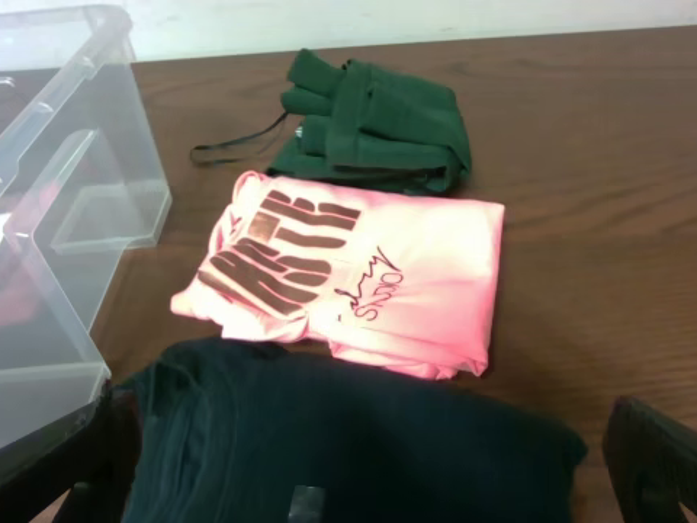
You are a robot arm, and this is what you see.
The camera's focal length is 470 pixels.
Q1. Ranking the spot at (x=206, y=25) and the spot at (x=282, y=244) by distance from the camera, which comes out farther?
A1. The spot at (x=206, y=25).

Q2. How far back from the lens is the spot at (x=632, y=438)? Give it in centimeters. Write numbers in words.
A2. Nine centimetres.

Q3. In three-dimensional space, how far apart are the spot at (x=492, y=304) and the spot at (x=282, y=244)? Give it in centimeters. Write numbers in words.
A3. Thirteen centimetres.

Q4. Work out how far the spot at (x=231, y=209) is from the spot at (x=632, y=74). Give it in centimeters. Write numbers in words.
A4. Forty-two centimetres.

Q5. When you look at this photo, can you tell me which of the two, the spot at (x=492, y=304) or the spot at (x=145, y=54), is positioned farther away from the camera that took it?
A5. The spot at (x=145, y=54).

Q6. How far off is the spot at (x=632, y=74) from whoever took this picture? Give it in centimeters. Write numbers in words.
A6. Forty-six centimetres.

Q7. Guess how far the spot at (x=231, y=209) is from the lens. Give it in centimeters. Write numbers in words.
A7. Thirty-one centimetres.

